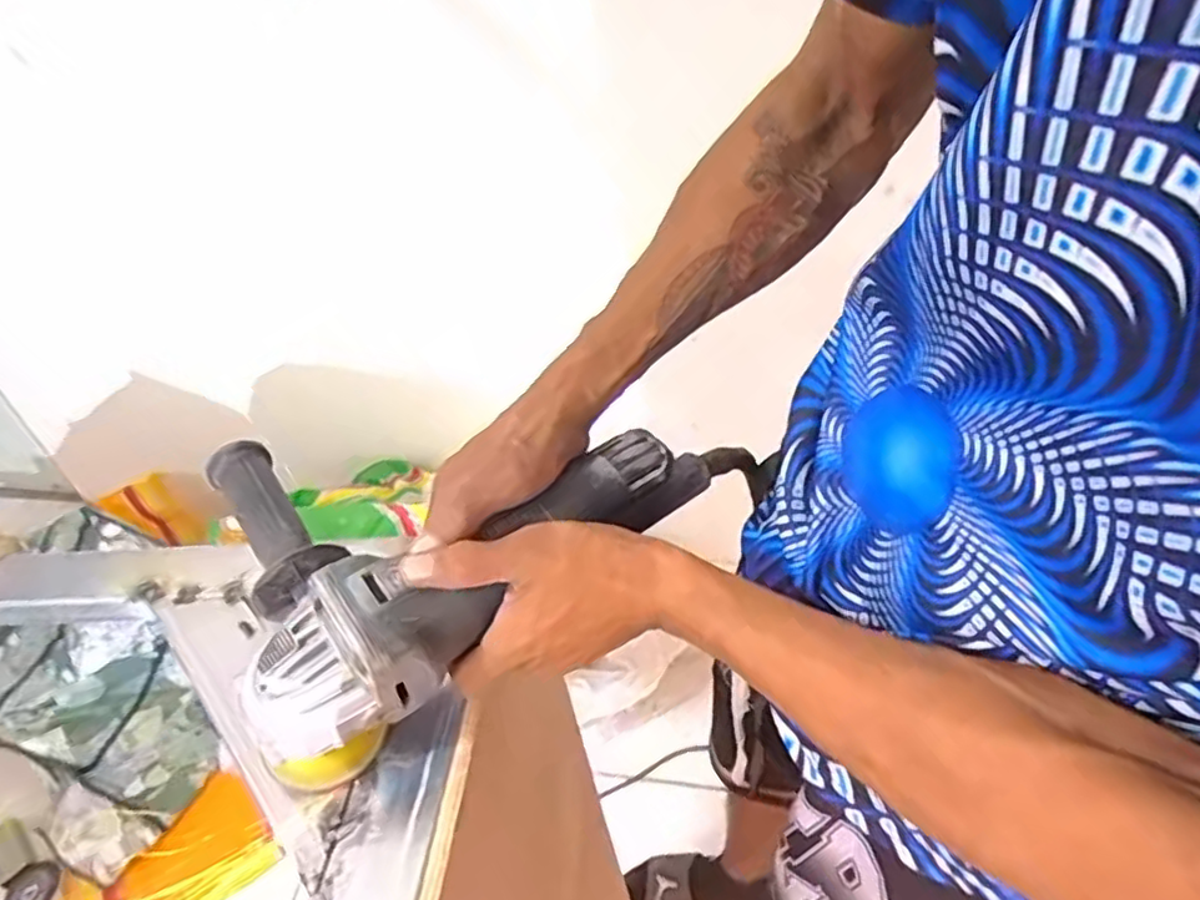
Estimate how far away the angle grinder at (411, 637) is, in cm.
45.1
